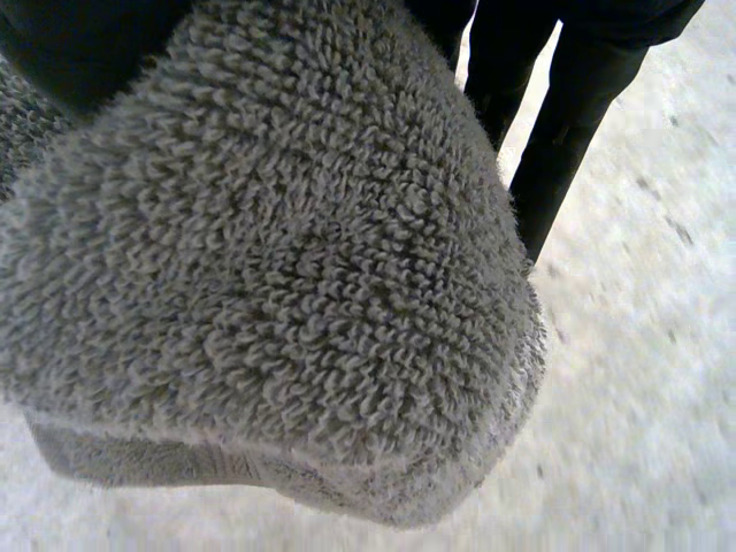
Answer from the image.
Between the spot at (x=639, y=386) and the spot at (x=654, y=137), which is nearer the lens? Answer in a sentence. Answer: Of the spot at (x=654, y=137) and the spot at (x=639, y=386), the camera is closer to the spot at (x=639, y=386).
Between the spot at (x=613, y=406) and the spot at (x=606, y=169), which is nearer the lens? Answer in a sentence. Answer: Of the spot at (x=606, y=169) and the spot at (x=613, y=406), the camera is closer to the spot at (x=613, y=406).
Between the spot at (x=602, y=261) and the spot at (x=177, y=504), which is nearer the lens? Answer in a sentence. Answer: Of the spot at (x=177, y=504) and the spot at (x=602, y=261), the camera is closer to the spot at (x=177, y=504).
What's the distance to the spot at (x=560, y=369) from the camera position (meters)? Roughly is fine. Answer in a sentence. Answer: From where the picture was taken, the spot at (x=560, y=369) is about 0.48 m away.
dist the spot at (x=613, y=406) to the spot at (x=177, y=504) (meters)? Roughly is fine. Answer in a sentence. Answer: The 3D distance between the spot at (x=613, y=406) and the spot at (x=177, y=504) comes to 0.44 m.
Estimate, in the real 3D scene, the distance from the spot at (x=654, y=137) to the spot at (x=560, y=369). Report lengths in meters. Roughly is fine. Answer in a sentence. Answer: The actual distance between the spot at (x=654, y=137) and the spot at (x=560, y=369) is close to 0.38 m.
